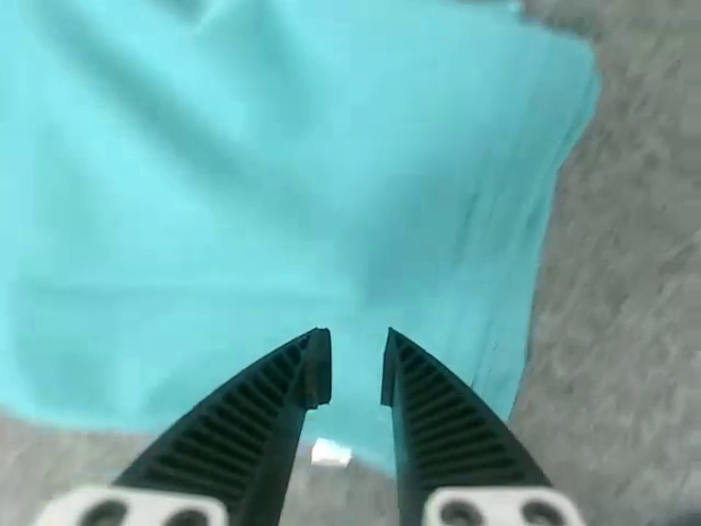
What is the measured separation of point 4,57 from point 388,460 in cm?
18.7

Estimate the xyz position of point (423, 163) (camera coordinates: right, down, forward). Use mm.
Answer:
(20, -33, 161)

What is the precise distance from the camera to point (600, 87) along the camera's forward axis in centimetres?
15.7

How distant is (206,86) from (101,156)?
0.133 feet

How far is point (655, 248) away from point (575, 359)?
48 mm

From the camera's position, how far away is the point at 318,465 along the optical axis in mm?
192

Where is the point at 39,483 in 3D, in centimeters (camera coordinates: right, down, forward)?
(-12.4, 8.5, 19.0)

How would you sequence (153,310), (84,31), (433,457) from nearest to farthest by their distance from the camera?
(433,457)
(84,31)
(153,310)

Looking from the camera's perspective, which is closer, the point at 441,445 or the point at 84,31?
the point at 441,445

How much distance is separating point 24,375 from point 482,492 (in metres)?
0.167

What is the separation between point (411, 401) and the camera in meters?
0.103

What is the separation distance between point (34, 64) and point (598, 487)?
0.249 metres

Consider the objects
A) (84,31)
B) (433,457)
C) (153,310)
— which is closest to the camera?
(433,457)

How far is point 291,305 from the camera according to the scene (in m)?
0.172

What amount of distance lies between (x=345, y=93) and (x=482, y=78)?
0.043 metres

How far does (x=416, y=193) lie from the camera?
0.537 ft

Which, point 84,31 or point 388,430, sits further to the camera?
point 388,430

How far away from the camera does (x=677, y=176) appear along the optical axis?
0.166 m

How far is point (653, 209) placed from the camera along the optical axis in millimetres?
169

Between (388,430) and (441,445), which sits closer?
(441,445)

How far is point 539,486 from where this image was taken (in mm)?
79

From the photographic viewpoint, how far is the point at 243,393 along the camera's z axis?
0.104 metres

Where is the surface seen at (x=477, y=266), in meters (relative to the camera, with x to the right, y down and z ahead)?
(0.040, 0.001, 0.171)
